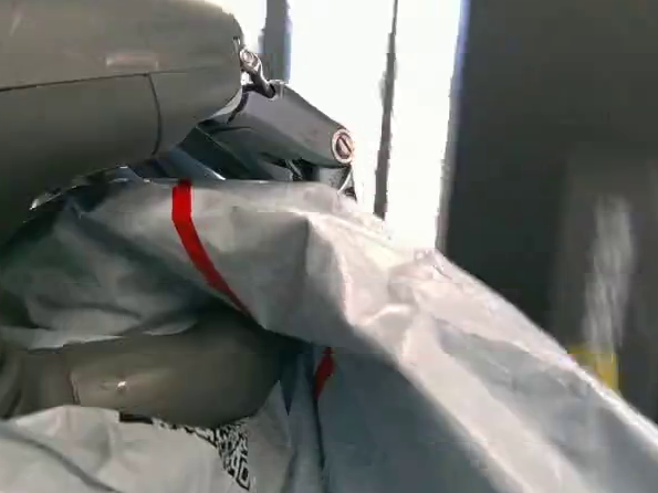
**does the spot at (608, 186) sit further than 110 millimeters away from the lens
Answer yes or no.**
yes

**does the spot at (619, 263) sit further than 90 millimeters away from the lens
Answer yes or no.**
yes

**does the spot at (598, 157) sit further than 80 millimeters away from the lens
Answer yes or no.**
yes

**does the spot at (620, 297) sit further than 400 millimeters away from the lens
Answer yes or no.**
no

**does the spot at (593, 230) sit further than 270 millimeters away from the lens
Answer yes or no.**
no

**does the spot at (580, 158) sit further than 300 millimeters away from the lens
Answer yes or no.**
no

